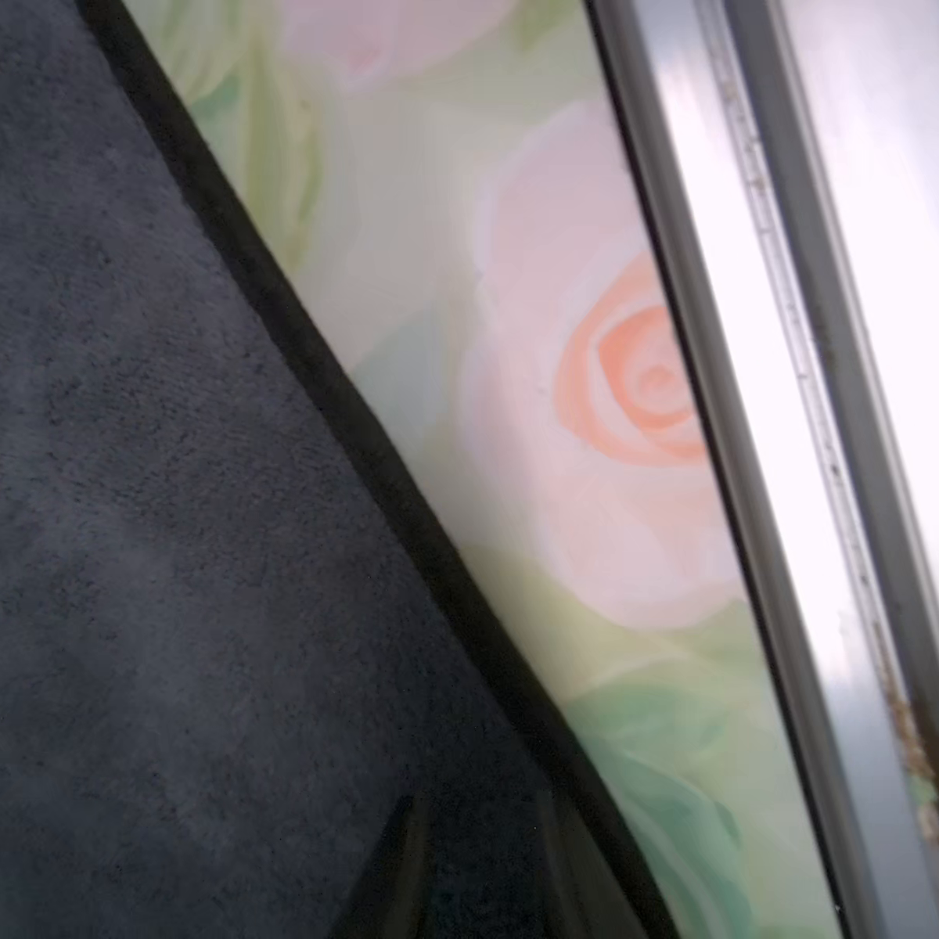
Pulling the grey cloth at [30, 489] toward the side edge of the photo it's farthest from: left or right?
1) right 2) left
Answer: 1)
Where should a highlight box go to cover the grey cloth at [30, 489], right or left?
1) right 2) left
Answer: 2)
